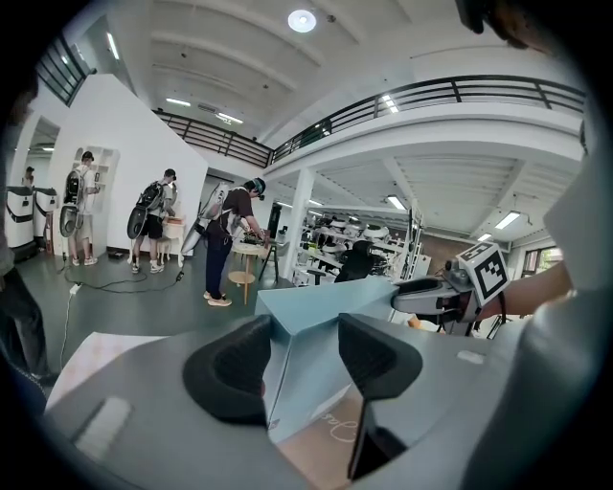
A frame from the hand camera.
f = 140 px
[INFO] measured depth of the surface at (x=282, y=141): 247.9in
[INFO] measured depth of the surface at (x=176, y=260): 90.2in
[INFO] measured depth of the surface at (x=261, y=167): 180.7in
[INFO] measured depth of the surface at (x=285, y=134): 228.3in
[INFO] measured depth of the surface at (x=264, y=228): 241.1in
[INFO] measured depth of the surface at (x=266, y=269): 129.4in
